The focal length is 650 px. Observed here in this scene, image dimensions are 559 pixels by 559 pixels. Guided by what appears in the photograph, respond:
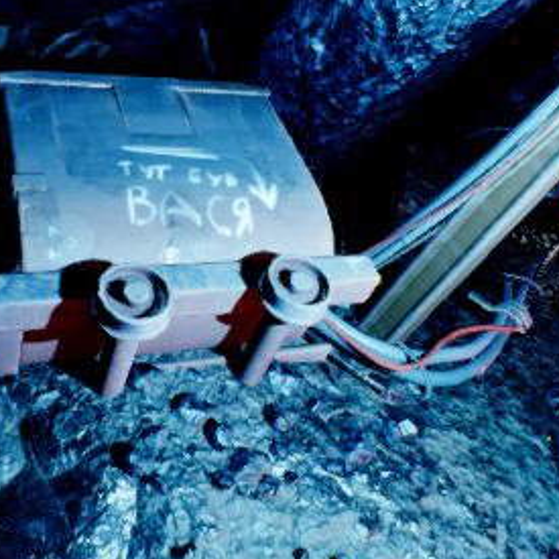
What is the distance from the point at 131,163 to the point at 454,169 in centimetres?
333

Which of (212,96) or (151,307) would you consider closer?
(151,307)

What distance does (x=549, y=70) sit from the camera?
11.8ft

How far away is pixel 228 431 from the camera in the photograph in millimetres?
2703

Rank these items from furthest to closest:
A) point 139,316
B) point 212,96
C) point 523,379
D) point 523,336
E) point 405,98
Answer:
1. point 523,336
2. point 523,379
3. point 405,98
4. point 212,96
5. point 139,316

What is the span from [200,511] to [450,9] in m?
2.27

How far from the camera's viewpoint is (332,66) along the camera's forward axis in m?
3.09

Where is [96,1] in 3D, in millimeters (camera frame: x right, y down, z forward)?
(-955, -1448, 3168)

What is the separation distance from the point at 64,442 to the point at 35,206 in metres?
0.88

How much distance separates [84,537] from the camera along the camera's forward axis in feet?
7.22

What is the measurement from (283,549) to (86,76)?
84.8 inches

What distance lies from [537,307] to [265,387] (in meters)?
2.35

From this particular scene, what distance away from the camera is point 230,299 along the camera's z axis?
8.41ft

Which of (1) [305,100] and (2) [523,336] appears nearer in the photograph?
(1) [305,100]

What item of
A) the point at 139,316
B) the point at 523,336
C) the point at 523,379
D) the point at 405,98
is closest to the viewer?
the point at 139,316

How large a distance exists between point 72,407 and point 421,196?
3.29m

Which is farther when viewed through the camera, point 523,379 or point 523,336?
point 523,336

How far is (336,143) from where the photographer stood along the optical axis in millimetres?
3524

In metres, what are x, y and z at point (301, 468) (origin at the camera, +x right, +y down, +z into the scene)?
(0.07, 0.76, 2.76)

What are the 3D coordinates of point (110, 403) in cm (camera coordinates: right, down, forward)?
(-69, 49, 258)

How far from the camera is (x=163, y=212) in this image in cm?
252

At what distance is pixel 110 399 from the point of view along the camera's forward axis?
2.59m

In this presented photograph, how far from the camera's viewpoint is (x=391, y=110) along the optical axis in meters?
3.48
